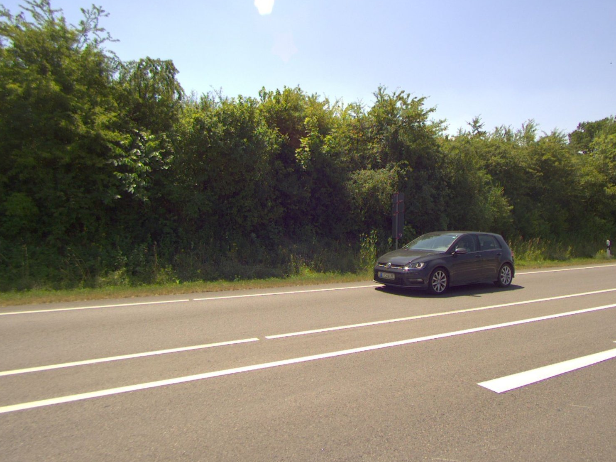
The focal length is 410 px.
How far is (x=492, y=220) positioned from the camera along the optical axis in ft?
71.7

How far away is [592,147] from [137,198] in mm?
36833

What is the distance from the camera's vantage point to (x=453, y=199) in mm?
20030

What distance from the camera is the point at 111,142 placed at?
13414 millimetres

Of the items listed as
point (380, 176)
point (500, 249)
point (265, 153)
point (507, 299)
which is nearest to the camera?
point (507, 299)

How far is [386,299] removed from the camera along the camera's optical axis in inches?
332

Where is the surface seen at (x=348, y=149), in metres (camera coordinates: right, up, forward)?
(1.90, 3.65, 19.06)

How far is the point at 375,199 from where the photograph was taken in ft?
56.7

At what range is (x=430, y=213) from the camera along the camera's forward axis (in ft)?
62.0

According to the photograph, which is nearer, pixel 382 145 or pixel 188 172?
pixel 188 172

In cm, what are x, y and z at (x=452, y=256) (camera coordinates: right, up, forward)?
(352, -59, 986)

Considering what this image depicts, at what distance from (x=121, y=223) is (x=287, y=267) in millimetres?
5415

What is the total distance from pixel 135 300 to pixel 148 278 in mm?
3140

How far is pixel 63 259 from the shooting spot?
36.8 ft

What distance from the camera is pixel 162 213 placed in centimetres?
1372

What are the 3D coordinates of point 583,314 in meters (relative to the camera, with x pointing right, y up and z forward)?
(4.78, -1.39, 7.00)

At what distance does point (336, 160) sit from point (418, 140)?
4.95 metres

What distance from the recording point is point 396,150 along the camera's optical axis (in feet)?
62.7

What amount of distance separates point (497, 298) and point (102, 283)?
9.13 metres

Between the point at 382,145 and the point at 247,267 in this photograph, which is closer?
the point at 247,267

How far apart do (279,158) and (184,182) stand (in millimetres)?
4636

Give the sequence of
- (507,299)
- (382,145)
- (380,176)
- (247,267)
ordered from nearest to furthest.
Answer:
(507,299)
(247,267)
(380,176)
(382,145)

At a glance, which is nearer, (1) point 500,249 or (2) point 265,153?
(1) point 500,249
